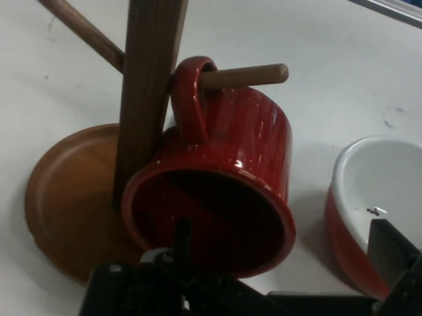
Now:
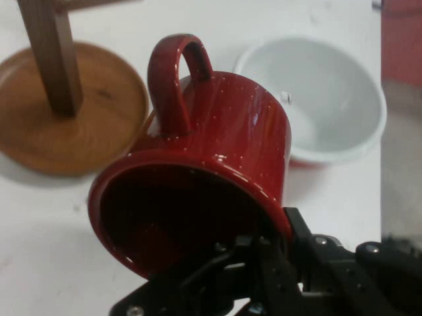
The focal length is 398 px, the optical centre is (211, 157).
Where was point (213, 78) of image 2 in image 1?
moved
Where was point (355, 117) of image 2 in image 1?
out of view
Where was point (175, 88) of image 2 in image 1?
moved
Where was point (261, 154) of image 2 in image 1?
moved
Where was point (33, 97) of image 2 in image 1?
[91, 186]
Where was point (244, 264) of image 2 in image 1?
moved
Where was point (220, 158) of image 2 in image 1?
moved
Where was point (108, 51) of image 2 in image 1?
hidden
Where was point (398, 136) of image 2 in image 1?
out of view
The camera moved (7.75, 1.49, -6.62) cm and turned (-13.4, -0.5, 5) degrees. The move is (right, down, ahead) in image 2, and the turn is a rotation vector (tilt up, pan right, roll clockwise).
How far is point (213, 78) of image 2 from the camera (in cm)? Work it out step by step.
Same point in image 1: it moved, so can't triangulate
Estimated depth ≈ 18.6 cm
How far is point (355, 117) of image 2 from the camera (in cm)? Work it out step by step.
Same point in image 1: out of view, so can't triangulate
Estimated depth ≈ 41.5 cm
